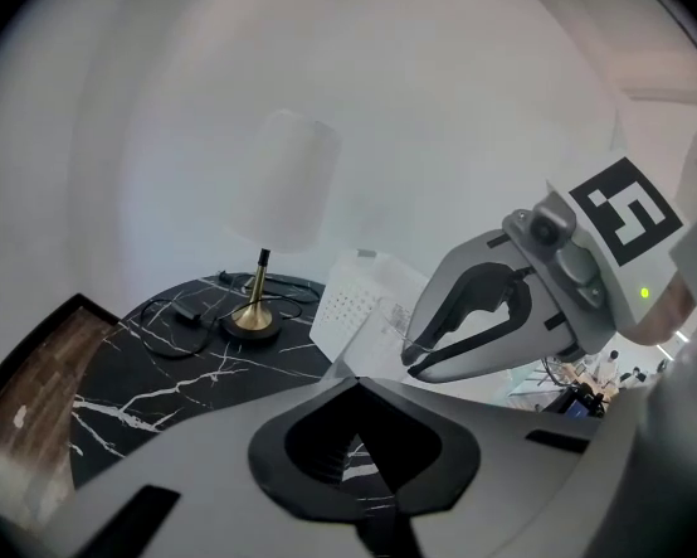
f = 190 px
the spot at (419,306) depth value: 0.126 m.
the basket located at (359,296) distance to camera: 0.317 m.
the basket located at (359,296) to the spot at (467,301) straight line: 0.204 m.
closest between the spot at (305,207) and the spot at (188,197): The spot at (305,207).
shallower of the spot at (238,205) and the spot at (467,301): The spot at (467,301).
